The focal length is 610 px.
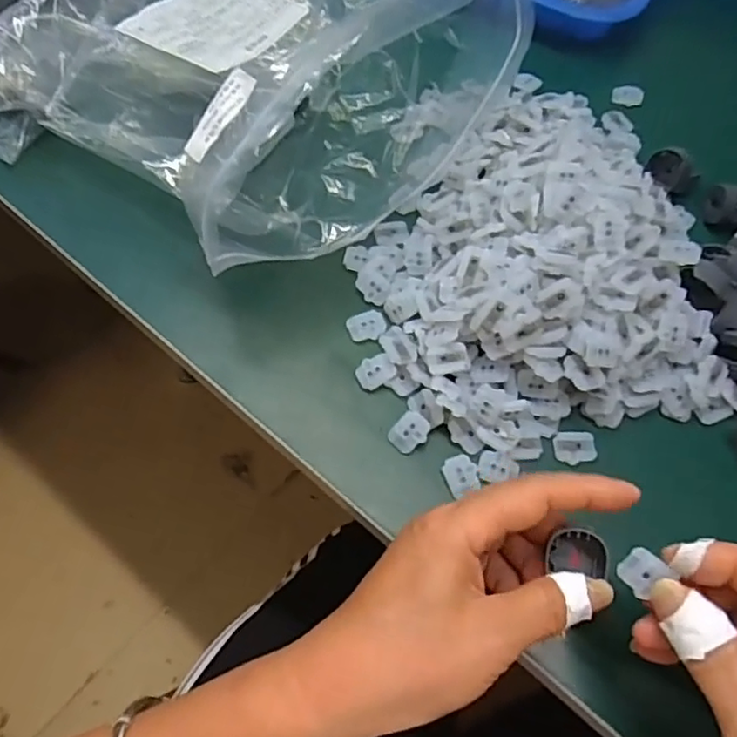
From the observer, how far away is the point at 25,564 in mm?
962

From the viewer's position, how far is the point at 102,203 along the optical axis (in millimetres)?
417

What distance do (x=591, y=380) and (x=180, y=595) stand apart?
86.9 cm

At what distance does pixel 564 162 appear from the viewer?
370mm

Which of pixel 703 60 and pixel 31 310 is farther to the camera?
pixel 31 310

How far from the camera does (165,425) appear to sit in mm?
1022

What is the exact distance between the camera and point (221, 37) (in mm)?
396

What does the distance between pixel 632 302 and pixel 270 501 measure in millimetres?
816

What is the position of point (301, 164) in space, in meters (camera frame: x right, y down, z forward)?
(-0.046, -0.141, 0.425)

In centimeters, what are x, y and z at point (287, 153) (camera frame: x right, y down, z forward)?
(-5.7, -15.0, 42.8)

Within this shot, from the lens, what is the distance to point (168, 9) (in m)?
0.405

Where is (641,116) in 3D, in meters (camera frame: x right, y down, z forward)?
(0.217, -0.201, 0.489)

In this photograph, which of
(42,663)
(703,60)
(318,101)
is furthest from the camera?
(42,663)

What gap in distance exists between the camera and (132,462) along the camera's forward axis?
1.009m

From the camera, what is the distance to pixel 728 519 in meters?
0.331

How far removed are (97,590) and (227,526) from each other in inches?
8.56

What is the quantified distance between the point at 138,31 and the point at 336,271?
0.637 ft

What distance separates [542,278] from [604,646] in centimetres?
18.5

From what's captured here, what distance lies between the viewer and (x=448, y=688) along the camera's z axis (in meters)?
0.219

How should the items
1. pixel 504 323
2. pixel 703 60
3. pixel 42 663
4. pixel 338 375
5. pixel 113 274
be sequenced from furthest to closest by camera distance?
pixel 42 663 > pixel 703 60 > pixel 113 274 > pixel 338 375 > pixel 504 323

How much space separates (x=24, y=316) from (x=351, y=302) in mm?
869

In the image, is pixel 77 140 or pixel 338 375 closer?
pixel 338 375

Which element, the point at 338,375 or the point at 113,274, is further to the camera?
the point at 113,274
